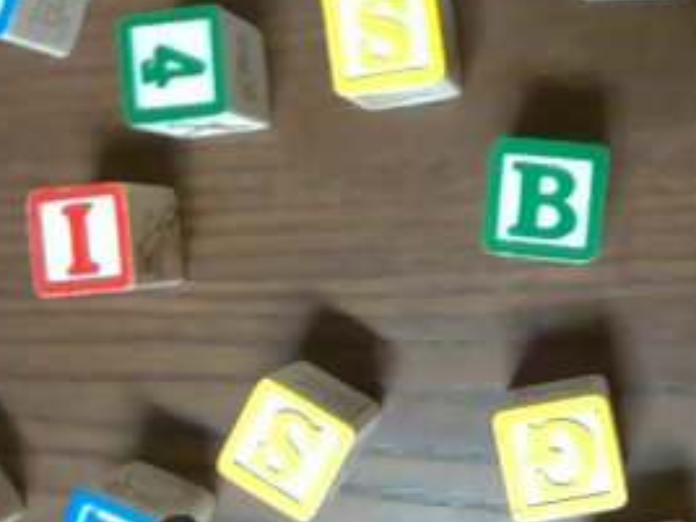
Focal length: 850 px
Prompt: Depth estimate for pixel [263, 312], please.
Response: 26.6 cm.

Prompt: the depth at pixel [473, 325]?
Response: 24.7 cm.

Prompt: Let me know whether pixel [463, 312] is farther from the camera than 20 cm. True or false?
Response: True.

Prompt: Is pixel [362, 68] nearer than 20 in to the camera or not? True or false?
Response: True.

